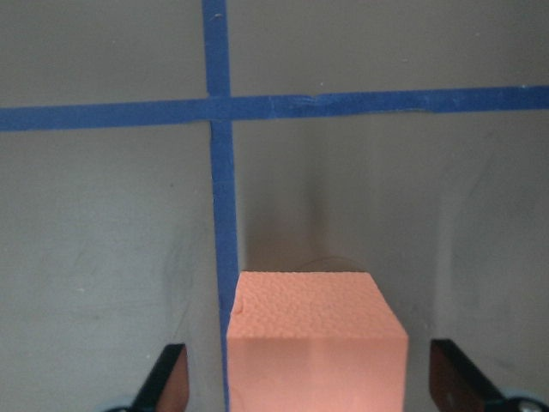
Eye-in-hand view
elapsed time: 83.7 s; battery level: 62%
Taking depth into account, what's the distance between the surface at <116, 148> and the surface at <111, 190>?
1.9 centimetres
What distance is there between the surface at <123, 214> and the surface at <498, 94>?
17.2 centimetres
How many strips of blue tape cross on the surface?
Two strips
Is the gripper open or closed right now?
It is open
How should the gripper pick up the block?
Center the fingers on opposite sides of the block and close them gently until it is held firmly.
How long would a straight line from the orange block at <312, 342> to the surface at <18, 366> be?
15.4 centimetres
So which is further, the surface at <498, 94> or the orange block at <312, 342>?
the surface at <498, 94>
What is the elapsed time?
83.7 s
